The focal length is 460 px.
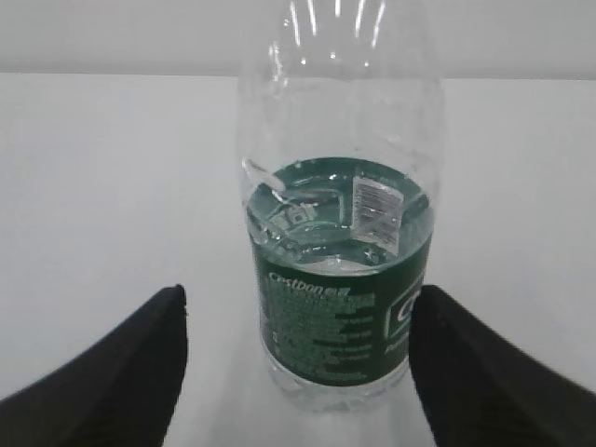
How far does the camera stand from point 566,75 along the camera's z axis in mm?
415

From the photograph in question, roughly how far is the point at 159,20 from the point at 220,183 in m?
0.22

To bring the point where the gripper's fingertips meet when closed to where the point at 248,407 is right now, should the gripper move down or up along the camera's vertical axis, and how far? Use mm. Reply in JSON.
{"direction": "down", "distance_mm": 53}

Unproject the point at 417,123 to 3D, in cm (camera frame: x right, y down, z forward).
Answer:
(8.9, -6.3, 34.6)

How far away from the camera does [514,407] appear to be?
0.07 metres

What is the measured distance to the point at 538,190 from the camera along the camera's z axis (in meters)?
0.28

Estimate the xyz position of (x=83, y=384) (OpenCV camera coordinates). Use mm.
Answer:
(-35, 29, 75)

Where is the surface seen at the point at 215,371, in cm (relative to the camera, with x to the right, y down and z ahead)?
(-3.5, 6.9, 19.2)

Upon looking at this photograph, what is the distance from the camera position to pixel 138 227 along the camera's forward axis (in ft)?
0.87

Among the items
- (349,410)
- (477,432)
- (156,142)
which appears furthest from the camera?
(156,142)

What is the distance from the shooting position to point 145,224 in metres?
0.27

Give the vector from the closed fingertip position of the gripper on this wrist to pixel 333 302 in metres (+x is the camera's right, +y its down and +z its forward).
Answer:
(0.011, 0.002, 0.009)

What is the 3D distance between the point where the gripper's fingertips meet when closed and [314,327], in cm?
2.1

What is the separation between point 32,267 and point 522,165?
0.972 feet

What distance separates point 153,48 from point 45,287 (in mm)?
286

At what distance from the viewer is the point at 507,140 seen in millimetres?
322

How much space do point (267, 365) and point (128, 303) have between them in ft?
0.27

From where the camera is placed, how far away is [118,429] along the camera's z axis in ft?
0.26

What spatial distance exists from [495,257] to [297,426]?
13.2cm

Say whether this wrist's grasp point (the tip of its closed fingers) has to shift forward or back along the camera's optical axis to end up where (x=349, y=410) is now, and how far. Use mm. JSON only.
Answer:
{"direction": "forward", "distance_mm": 56}

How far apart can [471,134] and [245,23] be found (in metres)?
0.23

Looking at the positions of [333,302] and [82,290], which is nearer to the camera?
[333,302]

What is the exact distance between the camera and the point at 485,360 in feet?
0.27

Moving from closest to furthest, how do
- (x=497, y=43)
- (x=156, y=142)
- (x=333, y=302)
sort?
(x=333, y=302), (x=156, y=142), (x=497, y=43)

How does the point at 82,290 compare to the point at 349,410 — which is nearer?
the point at 349,410

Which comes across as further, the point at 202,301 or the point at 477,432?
the point at 202,301

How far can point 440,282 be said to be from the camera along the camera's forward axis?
0.22 metres
